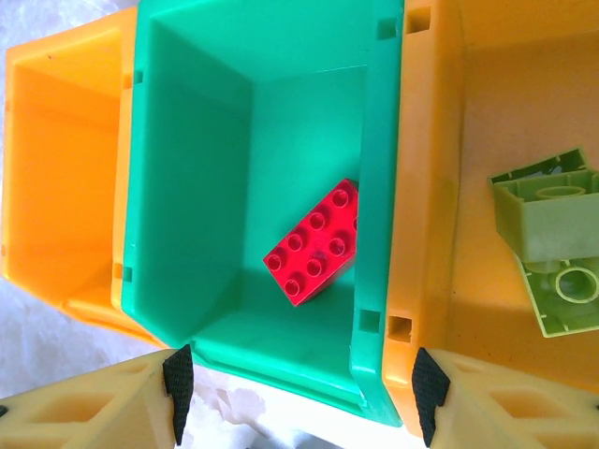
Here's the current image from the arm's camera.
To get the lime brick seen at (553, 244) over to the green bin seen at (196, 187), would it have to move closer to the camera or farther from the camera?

farther

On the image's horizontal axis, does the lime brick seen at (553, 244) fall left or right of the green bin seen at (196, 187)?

right

